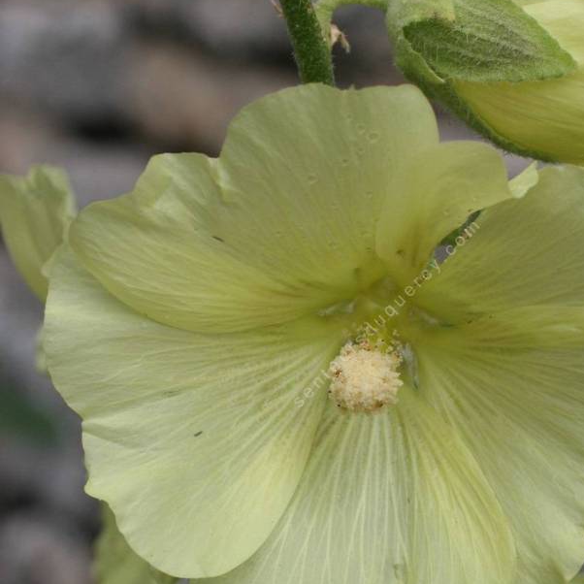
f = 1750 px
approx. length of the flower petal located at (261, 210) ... 4.4 cm.
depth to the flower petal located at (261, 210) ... 21.0 cm.
